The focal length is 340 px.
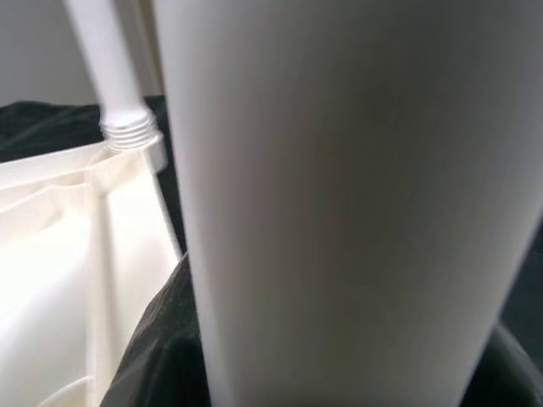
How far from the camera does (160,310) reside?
6.4 centimetres

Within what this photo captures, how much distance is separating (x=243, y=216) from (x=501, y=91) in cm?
3.9

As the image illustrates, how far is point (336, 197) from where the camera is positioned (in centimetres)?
4.8

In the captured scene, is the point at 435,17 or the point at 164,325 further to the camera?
the point at 164,325

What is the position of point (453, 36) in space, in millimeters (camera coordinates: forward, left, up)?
(41, -22, 20)

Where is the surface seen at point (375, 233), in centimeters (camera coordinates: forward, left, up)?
(5.0, -1.5, -0.5)

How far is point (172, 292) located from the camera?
0.067m

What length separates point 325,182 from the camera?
0.156 ft

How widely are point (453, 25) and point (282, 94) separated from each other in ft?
0.072

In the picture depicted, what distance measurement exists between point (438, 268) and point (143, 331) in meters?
0.051

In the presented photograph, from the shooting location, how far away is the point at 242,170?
0.167 ft

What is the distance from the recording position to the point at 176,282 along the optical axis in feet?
0.223

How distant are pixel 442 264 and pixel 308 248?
0.068 feet

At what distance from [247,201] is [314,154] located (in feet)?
0.042

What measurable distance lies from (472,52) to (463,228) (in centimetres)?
2.4

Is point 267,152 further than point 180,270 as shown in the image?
No

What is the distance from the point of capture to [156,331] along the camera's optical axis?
61 millimetres

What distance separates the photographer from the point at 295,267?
5.3 cm

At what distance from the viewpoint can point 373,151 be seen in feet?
0.150

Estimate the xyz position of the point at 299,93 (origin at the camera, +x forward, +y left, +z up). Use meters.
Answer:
(0.045, -0.004, 0.014)
